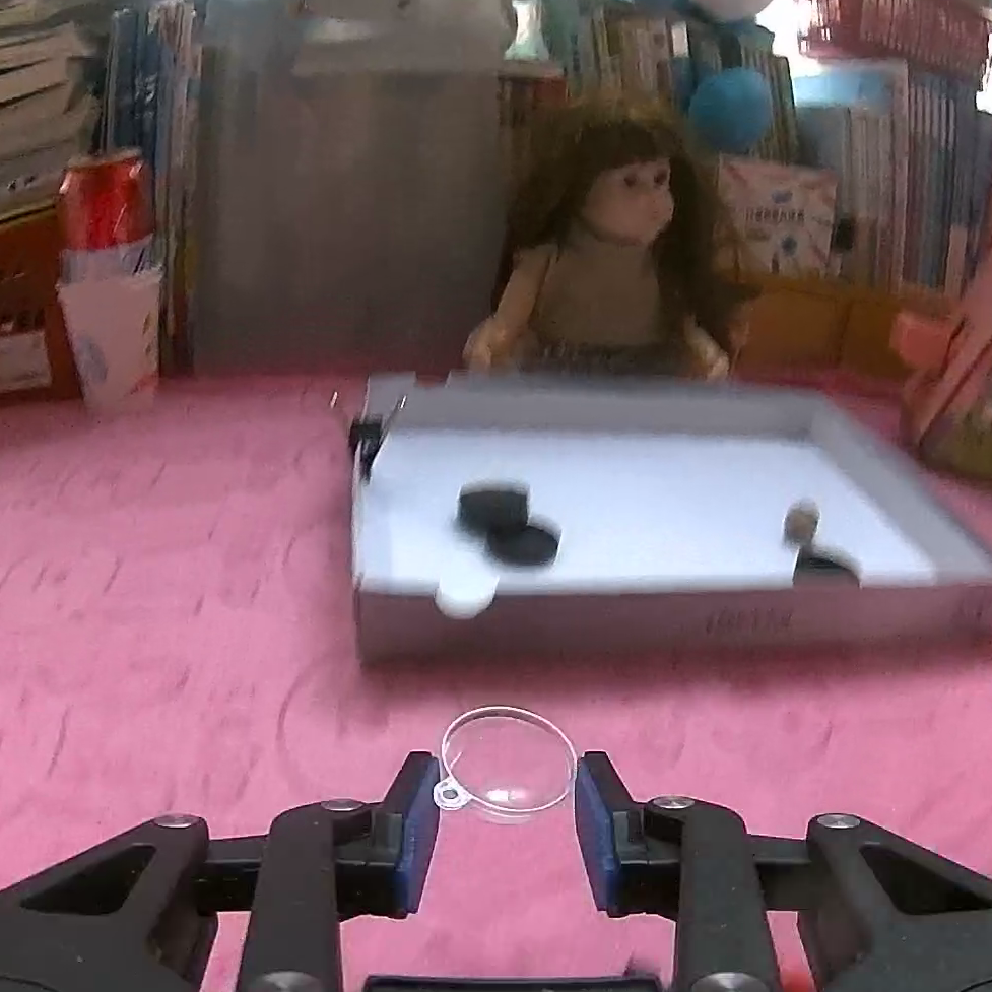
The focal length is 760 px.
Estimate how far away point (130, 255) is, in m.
0.416
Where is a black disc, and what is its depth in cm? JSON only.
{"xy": [529, 546], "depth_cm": 34.0}
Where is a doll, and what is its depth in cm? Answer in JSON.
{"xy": [614, 284], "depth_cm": 49.5}
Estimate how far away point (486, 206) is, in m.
0.524
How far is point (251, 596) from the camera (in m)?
0.307
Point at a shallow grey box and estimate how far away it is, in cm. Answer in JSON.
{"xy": [670, 486], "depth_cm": 41.7}
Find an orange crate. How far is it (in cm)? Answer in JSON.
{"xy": [862, 14], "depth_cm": 49.4}
